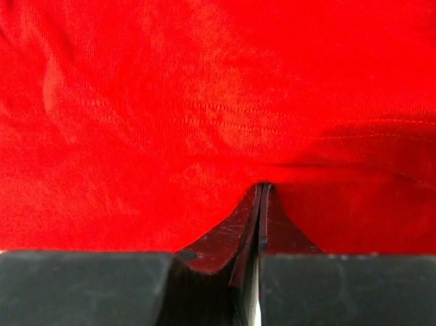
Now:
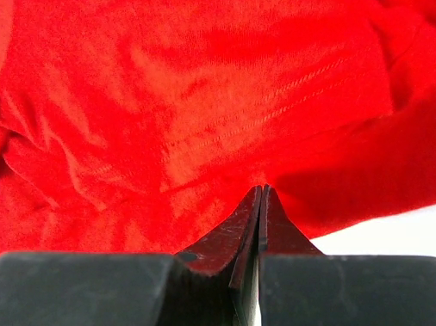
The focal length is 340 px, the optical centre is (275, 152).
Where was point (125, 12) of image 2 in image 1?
out of view
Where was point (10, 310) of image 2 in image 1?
on the gripper
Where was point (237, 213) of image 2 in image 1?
on the gripper
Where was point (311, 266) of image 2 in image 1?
on the gripper
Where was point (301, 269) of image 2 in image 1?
on the gripper
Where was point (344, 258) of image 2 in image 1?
on the gripper
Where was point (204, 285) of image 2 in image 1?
on the gripper
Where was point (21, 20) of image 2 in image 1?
out of view
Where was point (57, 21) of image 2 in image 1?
out of view
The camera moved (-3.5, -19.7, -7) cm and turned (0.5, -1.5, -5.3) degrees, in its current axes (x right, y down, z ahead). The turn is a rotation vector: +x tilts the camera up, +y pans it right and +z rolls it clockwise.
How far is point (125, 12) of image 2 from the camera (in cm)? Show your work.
Same point in image 1: out of view, so can't triangulate
Depth by eye ≈ 15.2 cm
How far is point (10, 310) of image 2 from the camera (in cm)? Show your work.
Same point in image 1: it moves with the camera, so can't triangulate
Depth by eye ≈ 3.1 cm
